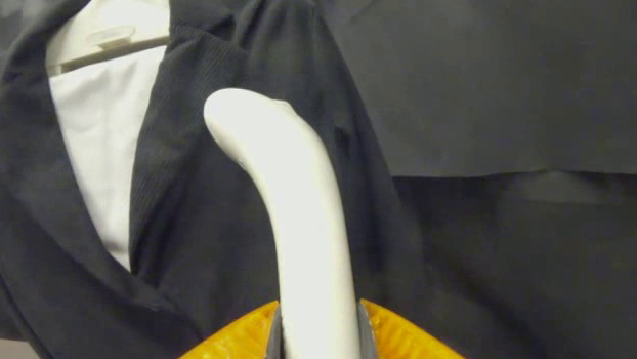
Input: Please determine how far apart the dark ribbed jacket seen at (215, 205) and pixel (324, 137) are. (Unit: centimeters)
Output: 10.6 cm
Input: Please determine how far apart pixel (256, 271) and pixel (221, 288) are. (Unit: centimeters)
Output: 3.3 cm
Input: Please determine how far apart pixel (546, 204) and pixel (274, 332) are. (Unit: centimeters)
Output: 42.3 cm
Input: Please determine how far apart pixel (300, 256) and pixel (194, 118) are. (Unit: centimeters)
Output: 15.4 cm
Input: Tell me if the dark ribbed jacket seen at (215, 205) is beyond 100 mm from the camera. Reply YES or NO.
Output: YES
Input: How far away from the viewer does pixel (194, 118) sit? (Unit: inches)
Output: 8.8 in
